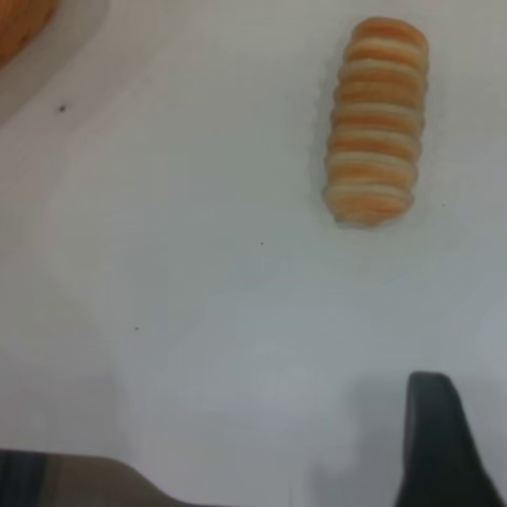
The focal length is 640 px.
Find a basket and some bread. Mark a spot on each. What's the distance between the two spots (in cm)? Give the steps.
Basket: at (1, 26), depth ≈ 43.7 cm
Bread: at (377, 118), depth ≈ 42.3 cm
Difference in the image plane ≈ 26.0 cm
Depth difference = 43.7 - 42.3 = 1.4 cm
Straight-line distance = sqrt(difference in the image plane^2 + depth difference^2) = sqrt(26.0^2 + 1.4^2) = 26.0 cm
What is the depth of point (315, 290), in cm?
44.2
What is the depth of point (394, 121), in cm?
42.3
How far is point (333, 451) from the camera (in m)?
0.421
